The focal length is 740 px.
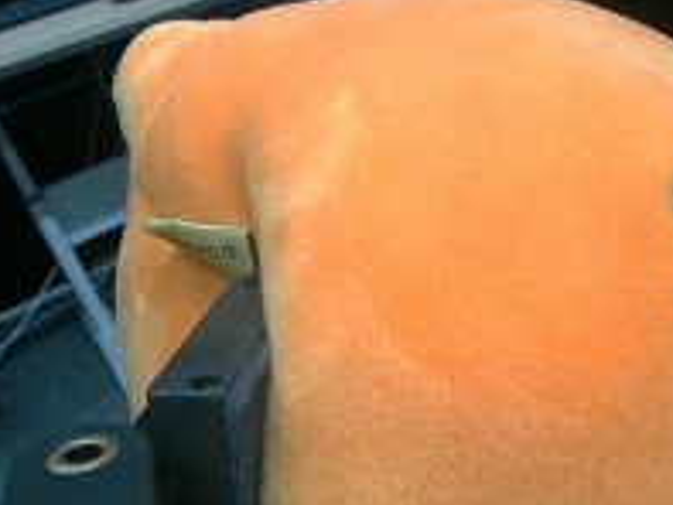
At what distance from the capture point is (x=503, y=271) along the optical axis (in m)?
0.08

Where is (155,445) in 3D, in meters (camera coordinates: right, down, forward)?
(-0.018, 0.019, 0.075)

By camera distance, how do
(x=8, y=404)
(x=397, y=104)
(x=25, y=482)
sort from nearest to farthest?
(x=25, y=482) → (x=397, y=104) → (x=8, y=404)

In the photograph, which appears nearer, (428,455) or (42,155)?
(428,455)

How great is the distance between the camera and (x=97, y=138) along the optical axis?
72.00 inches

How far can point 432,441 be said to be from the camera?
71 mm

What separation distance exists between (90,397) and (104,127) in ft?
2.04

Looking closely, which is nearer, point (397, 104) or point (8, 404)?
point (397, 104)

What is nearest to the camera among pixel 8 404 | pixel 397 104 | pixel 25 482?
pixel 25 482

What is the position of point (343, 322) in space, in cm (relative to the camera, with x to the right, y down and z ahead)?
(0.1, 0.7, 7.9)

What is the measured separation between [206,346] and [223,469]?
15 millimetres

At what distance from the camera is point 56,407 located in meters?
1.71

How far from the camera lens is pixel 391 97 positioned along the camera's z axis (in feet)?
0.30

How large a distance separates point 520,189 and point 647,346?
22 mm

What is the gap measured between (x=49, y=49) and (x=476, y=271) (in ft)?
4.33

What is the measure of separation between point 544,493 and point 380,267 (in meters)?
0.03

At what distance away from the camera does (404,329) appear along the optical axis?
77 mm

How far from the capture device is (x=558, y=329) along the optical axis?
2.85 inches

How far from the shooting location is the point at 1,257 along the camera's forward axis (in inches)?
77.14

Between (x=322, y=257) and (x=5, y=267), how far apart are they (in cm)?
205.6

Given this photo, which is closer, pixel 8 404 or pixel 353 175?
pixel 353 175

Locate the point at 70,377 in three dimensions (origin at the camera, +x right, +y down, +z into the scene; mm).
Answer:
(-606, 291, 1801)

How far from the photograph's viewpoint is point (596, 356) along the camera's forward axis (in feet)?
0.23
